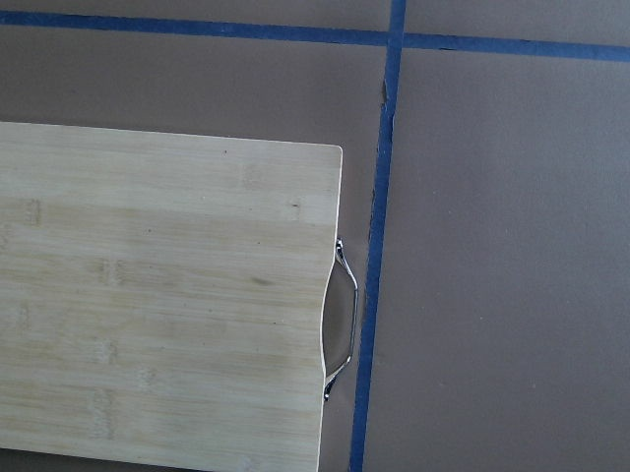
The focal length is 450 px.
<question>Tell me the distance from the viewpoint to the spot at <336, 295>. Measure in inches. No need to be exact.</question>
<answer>Maybe 13 inches.</answer>
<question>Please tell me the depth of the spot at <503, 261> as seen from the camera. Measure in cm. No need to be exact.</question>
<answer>It's 33 centimeters away.</answer>
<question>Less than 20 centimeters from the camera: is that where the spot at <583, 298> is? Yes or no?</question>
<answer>No.</answer>
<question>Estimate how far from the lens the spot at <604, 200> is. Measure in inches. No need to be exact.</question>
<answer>I'd estimate 13 inches.</answer>
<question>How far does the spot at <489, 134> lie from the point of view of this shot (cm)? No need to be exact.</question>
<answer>That's 32 centimeters.</answer>
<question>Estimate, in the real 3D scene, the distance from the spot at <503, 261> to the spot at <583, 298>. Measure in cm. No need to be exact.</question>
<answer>I get 6 centimeters.</answer>
